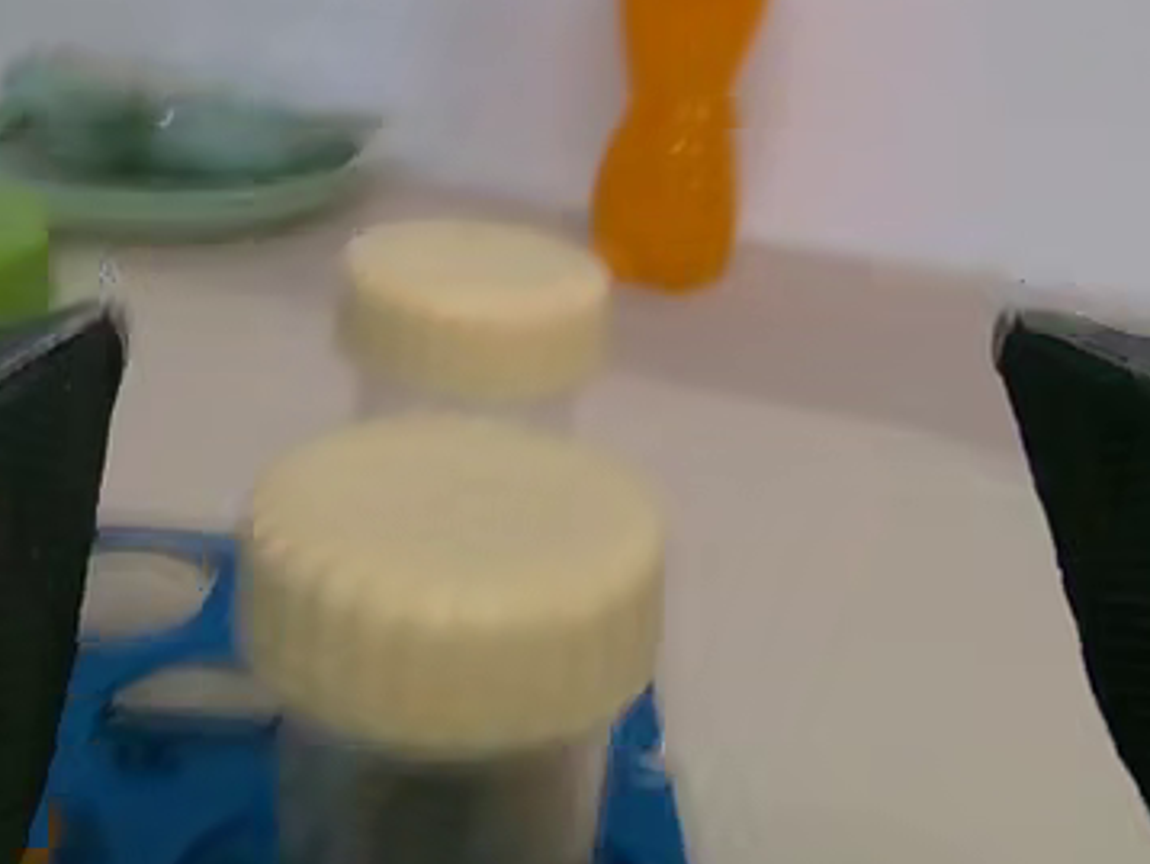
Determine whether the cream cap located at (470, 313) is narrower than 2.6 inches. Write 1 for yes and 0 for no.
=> 1
